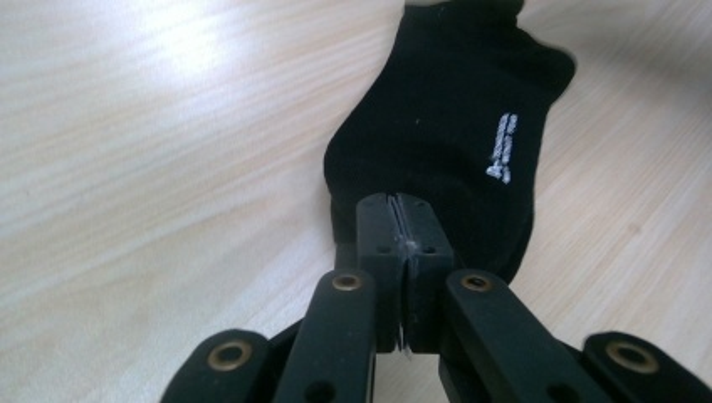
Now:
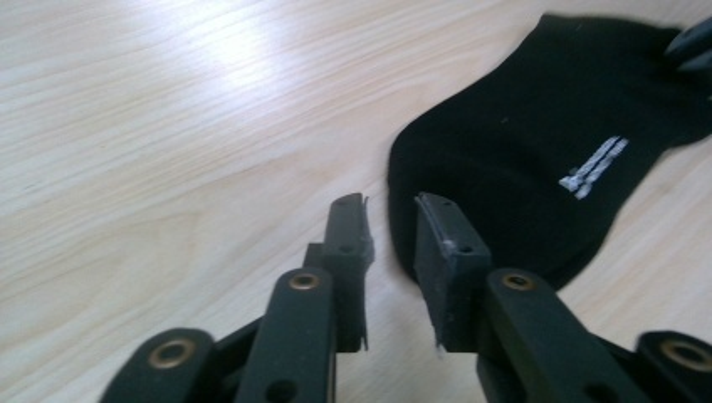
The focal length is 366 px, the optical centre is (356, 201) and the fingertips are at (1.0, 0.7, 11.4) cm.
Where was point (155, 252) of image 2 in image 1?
[98, 328]
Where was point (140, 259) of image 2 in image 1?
[79, 339]
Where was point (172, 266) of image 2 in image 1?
[120, 345]
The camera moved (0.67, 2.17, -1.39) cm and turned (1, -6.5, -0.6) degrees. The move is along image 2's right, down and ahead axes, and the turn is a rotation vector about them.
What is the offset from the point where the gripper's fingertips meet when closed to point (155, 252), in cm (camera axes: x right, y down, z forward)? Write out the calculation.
Same point in image 1: (98, 328)
Lens distortion: small
Corrected for the turn = (98, 328) rotated by (-1, 6.5, 0.6) degrees = (153, 324)
Disparity in y = 324 - 252 = 72 px
Pixels from centre = 324 - 201 = 123 px
Depth = (focal length * move down - pixels from centre * move ahead) / disparity = (366 * 2.17 - 123 * (-1.39)) / 72 = (794.22 - (-170.97)) / 72 = 965.19 / 72 = 13.4 cm
Right of the camera = (x - centre x) * depth / focal length = (155 - 356) * 13.4 / 366 = -7.4 cm
Down from the camera = (y - centre y) * depth / focal length = (252 - 201) * 13.4 / 366 = 1.9 cm
Offset = (right, down, depth) - fingertips = (-7.4, 1.9, 13.4) - (1.0, 0.7, 11.4) = (-8.4, 1.2, 2.0) cm
Between the fingers? no
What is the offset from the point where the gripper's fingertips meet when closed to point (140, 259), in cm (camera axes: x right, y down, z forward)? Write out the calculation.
Same point in image 1: (79, 339)
Lens distortion: small
Corrected for the turn = (79, 339) rotated by (-1, 6.5, 0.6) degrees = (137, 333)
Disparity in y = 333 - 259 = 74 px
Pixels from centre = 333 - 201 = 132 px
Depth = (focal length * move down - pixels from centre * move ahead) / disparity = (366 * 2.17 - 132 * (-1.39)) / 74 = (794.22 - (-183.48)) / 74 = 977.7 / 74 = 13.2 cm
Right of the camera = (x - centre x) * depth / focal length = (140 - 356) * 13.2 / 366 = -7.8 cm
Down from the camera = (y - centre y) * depth / focal length = (259 - 201) * 13.2 / 366 = 2.1 cm
Offset = (right, down, depth) - fingertips = (-7.8, 2.1, 13.2) - (1.0, 0.7, 11.4) = (-8.8, 1.4, 1.8) cm
Between the fingers? no
